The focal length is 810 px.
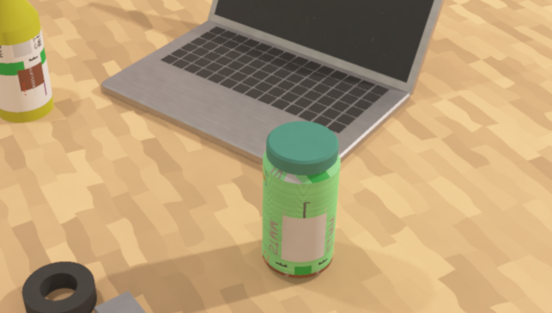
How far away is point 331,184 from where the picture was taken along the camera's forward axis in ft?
2.192

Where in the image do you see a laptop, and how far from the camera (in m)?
(301, 38), 1.023 m

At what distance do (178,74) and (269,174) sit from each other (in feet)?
1.155

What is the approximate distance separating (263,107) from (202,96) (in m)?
0.075

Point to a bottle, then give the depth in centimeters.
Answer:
(14,51), 85.7 centimeters

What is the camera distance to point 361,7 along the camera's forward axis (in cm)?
97.8

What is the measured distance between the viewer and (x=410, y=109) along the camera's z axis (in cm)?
94.7

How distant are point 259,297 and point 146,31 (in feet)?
1.675

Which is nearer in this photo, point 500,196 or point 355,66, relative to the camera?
point 500,196

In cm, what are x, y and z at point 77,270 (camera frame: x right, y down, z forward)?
(-17.3, 9.9, 70.1)

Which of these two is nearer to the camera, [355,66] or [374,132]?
[374,132]

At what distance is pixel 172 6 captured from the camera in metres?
1.152

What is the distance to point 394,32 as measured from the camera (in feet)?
3.145

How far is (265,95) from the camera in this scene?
94.2cm

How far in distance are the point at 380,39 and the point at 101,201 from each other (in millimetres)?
388

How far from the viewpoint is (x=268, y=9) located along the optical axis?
1045 mm

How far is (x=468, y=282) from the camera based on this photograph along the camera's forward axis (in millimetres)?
726

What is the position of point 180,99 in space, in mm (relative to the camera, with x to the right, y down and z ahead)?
(-111, -66, 935)
